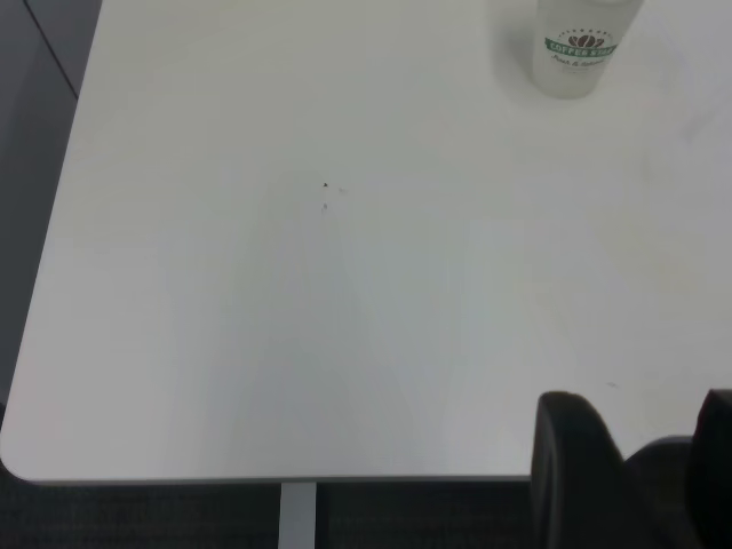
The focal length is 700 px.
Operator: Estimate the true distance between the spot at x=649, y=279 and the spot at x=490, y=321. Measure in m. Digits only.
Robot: 0.123
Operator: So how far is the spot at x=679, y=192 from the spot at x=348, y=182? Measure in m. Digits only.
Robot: 0.260
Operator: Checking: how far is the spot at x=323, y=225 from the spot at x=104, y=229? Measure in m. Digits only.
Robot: 0.168
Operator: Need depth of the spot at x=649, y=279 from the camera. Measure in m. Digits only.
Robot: 0.521
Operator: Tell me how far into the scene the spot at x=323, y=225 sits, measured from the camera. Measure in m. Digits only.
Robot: 0.545
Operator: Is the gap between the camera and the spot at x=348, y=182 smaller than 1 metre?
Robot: Yes.
